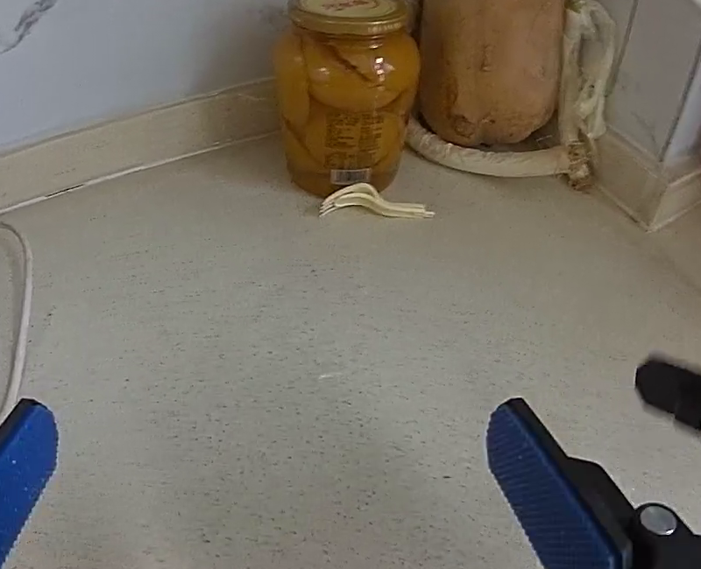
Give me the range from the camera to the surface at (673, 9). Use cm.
around 30.4 centimeters
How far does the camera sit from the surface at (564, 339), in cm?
around 32.8 centimeters
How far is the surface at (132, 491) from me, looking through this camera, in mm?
around 241 millimeters
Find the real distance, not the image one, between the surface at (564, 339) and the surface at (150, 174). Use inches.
around 13.2 inches
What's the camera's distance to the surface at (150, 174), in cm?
around 41.2 centimeters
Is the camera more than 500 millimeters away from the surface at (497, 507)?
no
